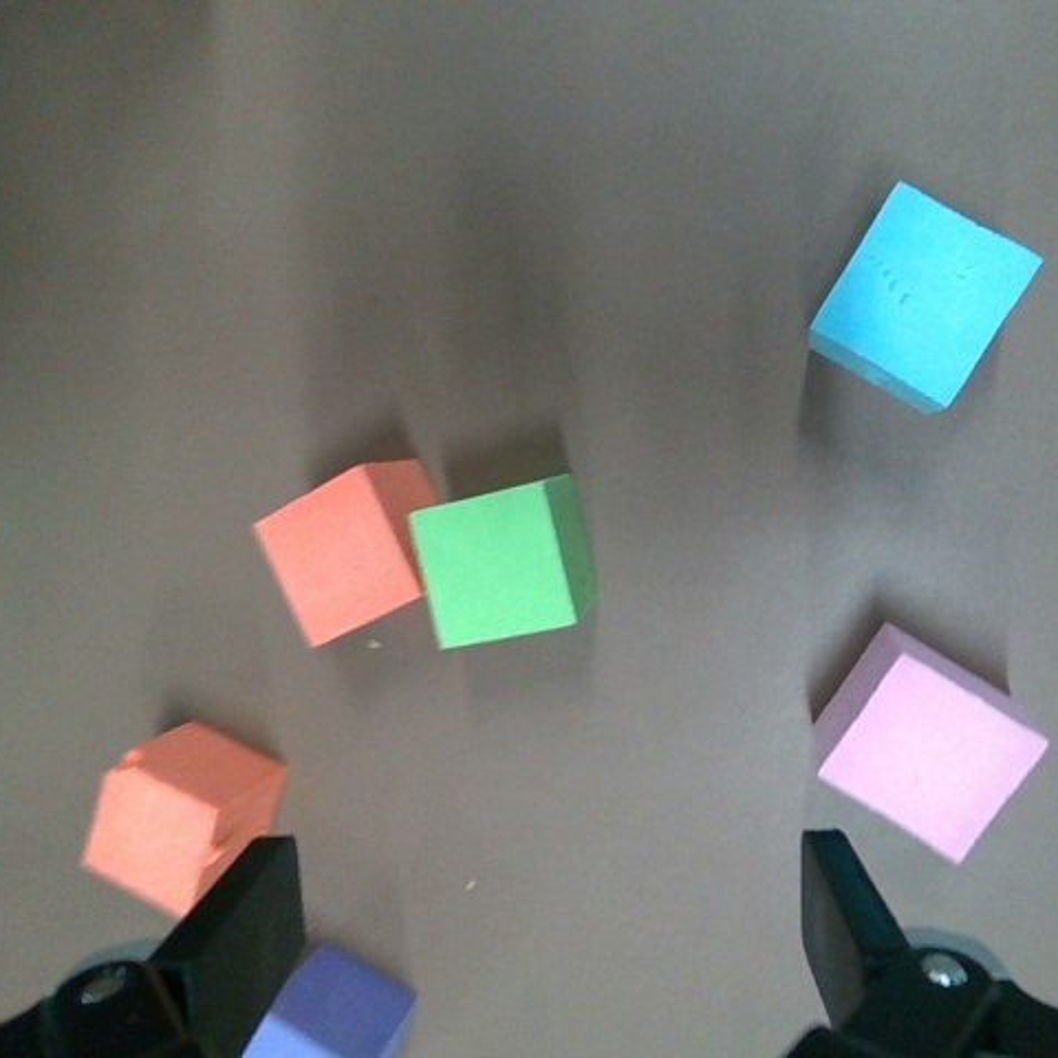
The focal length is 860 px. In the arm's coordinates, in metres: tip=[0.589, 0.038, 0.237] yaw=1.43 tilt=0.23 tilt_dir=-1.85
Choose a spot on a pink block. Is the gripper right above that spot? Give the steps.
Pink block: at (924, 743)
Where the gripper would land: (699, 618)
Offset right in the image ≈ 0.092 m
Offset up in the image ≈ -0.034 m
Image right, in the arm's axes = (cos(yaw), sin(yaw)) = (cos(1.43), sin(1.43)) = (0.140, 0.990)
Image up, in the arm's axes = (-sin(yaw), cos(yaw)) = (-0.990, 0.140)
Move = offset right × image right + offset up × image up = 0.092 × (0.140, 0.990) + (-0.034) × (-0.990, 0.140) = (0.047, 0.086) m
Goal = tip + move = (0.589, 0.038) + (0.047, 0.086) = (0.636, 0.124) m
Length of the move = √(0.047² + 0.086²) = 0.098 m
Lined up (within 0.02 m)? 0.098 ≥ 0.02, so no
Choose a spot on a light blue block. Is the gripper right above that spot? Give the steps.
Light blue block: at (929, 287)
Where the gripper would land: (699, 618)
Offset right in the image ≈ 0.091 m
Offset up in the image ≈ 0.133 m
Image right, in the arm's axes = (cos(yaw), sin(yaw)) = (cos(1.43), sin(1.43)) = (0.140, 0.990)
Image up, in the arm's axes = (-sin(yaw), cos(yaw)) = (-0.990, 0.140)
Move = offset right × image right + offset up × image up = 0.091 × (0.140, 0.990) + 0.133 × (-0.990, 0.140) = (-0.119, 0.109) m
Goal = tip + move = (0.589, 0.038) + (-0.119, 0.109) = (0.470, 0.147) m
Length of the move = √((-0.119)² + 0.109²) = 0.161 m
Lined up (within 0.02 m)? 0.161 ≥ 0.02, so no
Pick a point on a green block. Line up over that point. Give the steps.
Green block: at (503, 556)
Where the gripper would land: (699, 618)
Offset right in the image ≈ -0.073 m
Offset up in the image ≈ 0.034 m
Image right, in the arm's axes = (cos(yaw), sin(yaw)) = (cos(1.43), sin(1.43)) = (0.140, 0.990)
Image up, in the arm's axes = (-sin(yaw), cos(yaw)) = (-0.990, 0.140)
Move = offset right × image right + offset up × image up = -0.073 × (0.140, 0.990) + 0.034 × (-0.990, 0.140) = (-0.044, -0.068) m
Goal = tip + move = (0.589, 0.038) + (-0.044, -0.068) = (0.545, -0.030) m
Length of the move = √((-0.044)² + (-0.068)²) = 0.081 m
Lined up already (within 0.02 m)? 0.081 ≥ 0.02, so no
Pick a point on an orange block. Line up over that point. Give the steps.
Orange block: at (186, 803)
Where the gripper would land: (699, 618)
Offset right in the image ≈ -0.232 m
Offset up in the image ≈ -0.083 m
Image right, in the arm's axes = (cos(yaw), sin(yaw)) = (cos(1.43), sin(1.43)) = (0.140, 0.990)
Image up, in the arm's axes = (-sin(yaw), cos(yaw)) = (-0.990, 0.140)
Move = offset right × image right + offset up × image up = -0.232 × (0.140, 0.990) + (-0.083) × (-0.990, 0.140) = (0.050, -0.241) m
Goal = tip + move = (0.589, 0.038) + (0.050, -0.241) = (0.639, -0.203) m
Length of the move = √(0.050² + (-0.241)²) = 0.246 m
Lined up already (within 0.02 m)? 0.246 ≥ 0.02, so no
